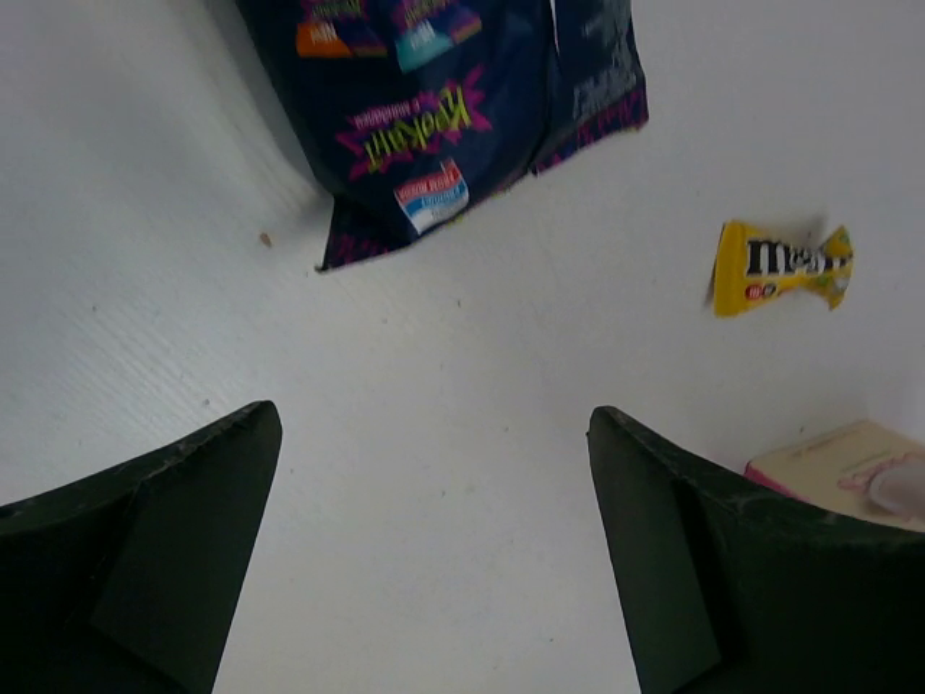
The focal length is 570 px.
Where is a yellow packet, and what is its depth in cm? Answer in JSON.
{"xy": [759, 266], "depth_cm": 38.7}
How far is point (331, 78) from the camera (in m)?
0.19
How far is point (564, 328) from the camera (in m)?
0.35
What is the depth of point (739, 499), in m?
0.08
